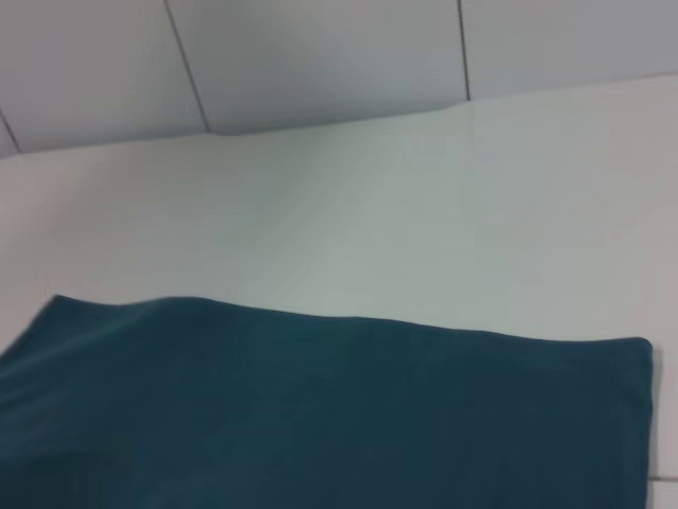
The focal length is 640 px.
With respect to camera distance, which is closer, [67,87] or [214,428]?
[214,428]

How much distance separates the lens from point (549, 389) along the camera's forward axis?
1.320 feet

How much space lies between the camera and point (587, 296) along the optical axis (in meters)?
0.47

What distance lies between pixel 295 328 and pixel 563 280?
8.30 inches

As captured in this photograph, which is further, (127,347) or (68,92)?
(68,92)

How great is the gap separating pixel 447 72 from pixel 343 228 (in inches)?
11.94

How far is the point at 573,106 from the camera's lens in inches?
29.94

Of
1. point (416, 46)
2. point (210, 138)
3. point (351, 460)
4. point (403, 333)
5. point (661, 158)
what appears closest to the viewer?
point (351, 460)

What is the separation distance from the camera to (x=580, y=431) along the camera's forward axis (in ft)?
1.22

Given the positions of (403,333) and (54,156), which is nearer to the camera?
(403,333)

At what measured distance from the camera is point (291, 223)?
26.30 inches

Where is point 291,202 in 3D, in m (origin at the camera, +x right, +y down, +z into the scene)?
(-0.060, -0.061, 0.712)

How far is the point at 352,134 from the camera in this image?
840 millimetres

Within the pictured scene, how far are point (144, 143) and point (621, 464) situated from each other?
2.772ft

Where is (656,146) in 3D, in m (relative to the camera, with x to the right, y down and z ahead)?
(0.306, -0.109, 0.639)

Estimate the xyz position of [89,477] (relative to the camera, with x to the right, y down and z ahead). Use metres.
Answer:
(-0.167, 0.144, 0.424)

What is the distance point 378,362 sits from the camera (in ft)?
1.50

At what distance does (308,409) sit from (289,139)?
1.698 feet

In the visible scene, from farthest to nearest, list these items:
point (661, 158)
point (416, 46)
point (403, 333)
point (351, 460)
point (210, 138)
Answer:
point (210, 138) → point (416, 46) → point (661, 158) → point (403, 333) → point (351, 460)

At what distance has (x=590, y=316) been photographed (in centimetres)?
45.0

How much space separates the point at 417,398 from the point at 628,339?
0.470 feet

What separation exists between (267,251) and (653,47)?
1.642ft

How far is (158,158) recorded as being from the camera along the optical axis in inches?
36.44
